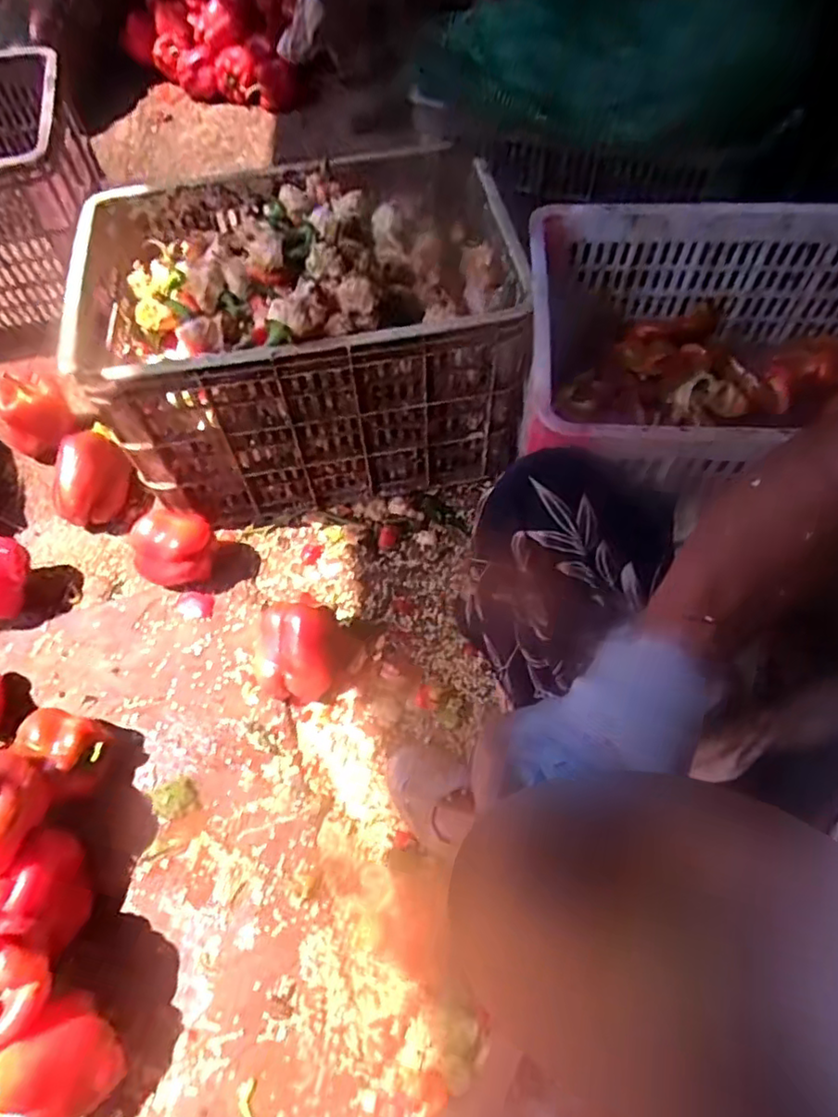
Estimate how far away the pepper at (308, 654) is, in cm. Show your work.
Edges: (301, 602), (301, 706)
Physical span ≈ 12.2 cm
Span in the image = 706 − 602 = 104 px
Focal length ≈ 630 px
Distance from the camera = focal length × physical span / span in the image = 630 × 12.2 / 104 = 73.9 cm
